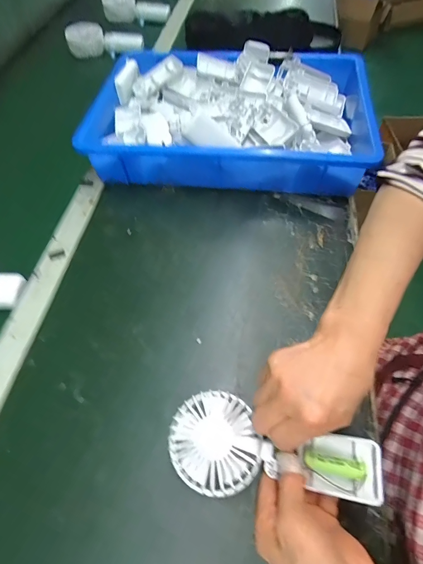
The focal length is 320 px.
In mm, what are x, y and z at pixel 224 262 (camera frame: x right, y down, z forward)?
(17, -27, 441)

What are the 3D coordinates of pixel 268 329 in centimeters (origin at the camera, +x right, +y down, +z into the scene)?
(6.9, 5.8, 38.7)

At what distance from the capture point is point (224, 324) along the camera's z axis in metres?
0.39

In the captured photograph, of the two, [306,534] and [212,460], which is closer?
[306,534]

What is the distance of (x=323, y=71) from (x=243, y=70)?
5.73 inches

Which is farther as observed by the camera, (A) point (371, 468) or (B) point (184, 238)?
(B) point (184, 238)

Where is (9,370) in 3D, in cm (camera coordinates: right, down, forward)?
(-23.6, 10.4, 37.4)

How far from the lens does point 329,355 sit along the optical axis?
0.853 ft

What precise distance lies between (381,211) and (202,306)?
0.22 meters

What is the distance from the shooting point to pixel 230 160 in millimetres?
447

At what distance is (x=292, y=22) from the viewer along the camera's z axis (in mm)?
740

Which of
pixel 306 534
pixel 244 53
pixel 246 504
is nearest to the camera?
pixel 306 534

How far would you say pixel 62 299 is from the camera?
0.41 m

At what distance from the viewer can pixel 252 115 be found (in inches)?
19.38

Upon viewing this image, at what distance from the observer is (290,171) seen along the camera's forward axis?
453 millimetres

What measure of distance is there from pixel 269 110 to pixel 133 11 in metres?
0.66

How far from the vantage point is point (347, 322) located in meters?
0.27

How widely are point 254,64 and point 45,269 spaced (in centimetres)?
48.4

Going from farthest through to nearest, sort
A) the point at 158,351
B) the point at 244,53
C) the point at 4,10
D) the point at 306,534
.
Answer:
the point at 4,10, the point at 244,53, the point at 158,351, the point at 306,534

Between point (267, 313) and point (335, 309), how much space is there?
0.12 metres

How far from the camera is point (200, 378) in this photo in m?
0.36

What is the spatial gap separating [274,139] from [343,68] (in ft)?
0.80

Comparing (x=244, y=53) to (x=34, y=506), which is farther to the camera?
(x=244, y=53)
